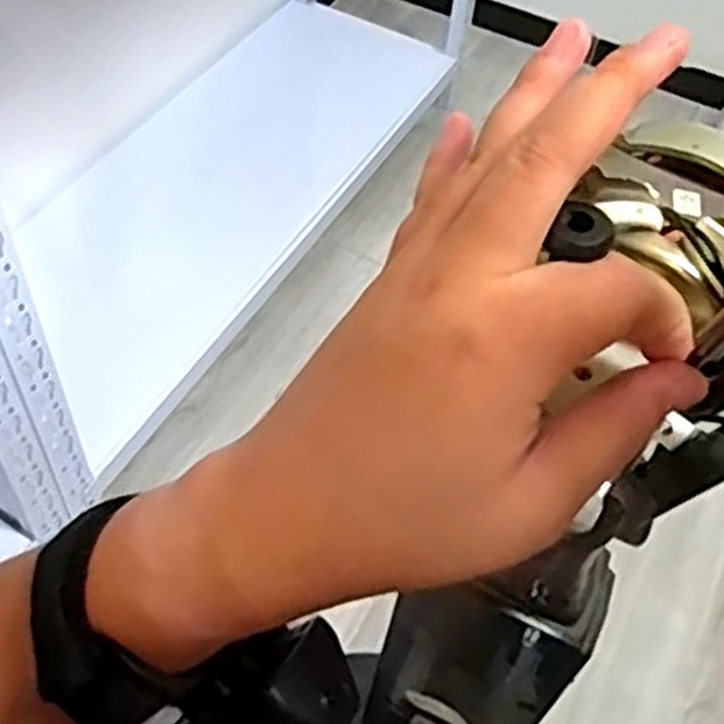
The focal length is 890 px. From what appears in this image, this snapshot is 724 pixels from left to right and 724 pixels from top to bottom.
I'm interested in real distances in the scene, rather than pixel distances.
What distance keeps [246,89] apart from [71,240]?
48.3 centimetres

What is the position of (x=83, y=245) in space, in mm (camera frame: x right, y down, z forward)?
(-505, -214, 1565)

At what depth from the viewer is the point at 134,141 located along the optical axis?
1.57 metres

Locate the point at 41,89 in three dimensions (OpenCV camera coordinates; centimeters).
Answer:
(-49.5, -42.1, 129.5)

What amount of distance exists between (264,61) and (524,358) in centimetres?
169.0

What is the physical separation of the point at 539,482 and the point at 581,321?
0.04 m

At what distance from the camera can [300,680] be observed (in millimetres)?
301

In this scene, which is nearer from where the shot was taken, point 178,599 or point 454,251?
point 454,251

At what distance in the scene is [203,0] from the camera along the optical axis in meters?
1.57

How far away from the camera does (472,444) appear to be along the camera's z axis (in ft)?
0.69

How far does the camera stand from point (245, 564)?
0.767 feet

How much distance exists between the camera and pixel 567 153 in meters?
0.22

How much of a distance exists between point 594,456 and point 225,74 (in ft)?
5.24

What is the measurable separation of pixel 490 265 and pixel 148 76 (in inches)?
57.91

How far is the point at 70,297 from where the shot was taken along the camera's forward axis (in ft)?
5.15

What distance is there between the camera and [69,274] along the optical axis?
1.56 metres

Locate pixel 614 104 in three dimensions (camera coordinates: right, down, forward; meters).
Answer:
(0.064, -0.066, 0.221)

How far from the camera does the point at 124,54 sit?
4.759ft

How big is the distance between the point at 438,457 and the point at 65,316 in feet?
4.85
